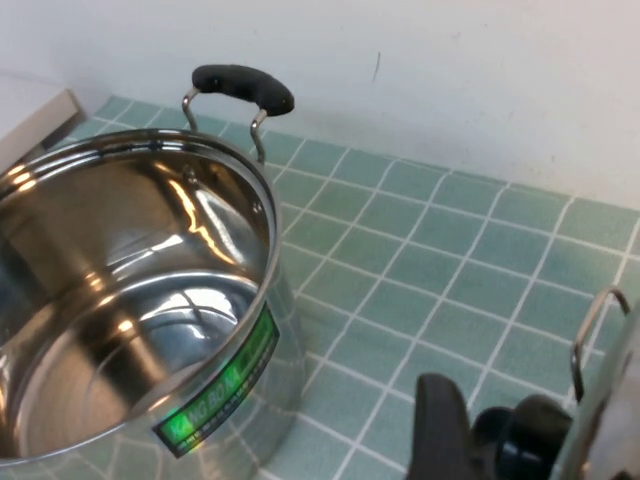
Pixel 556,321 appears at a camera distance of 0.387 metres.
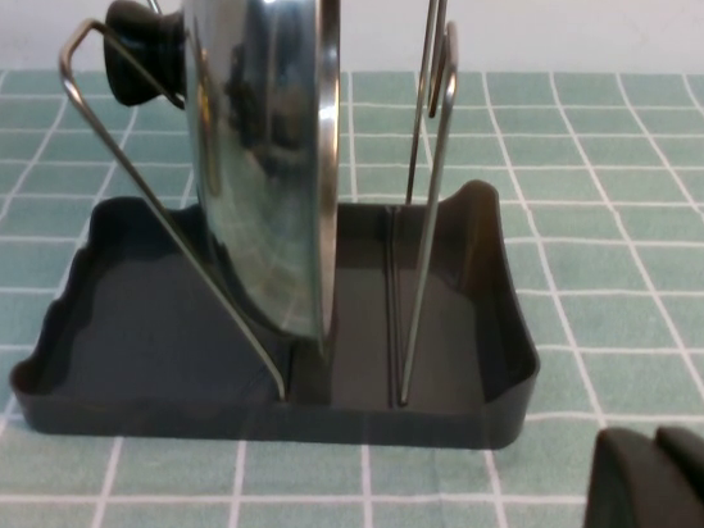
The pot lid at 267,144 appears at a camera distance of 0.222 metres.
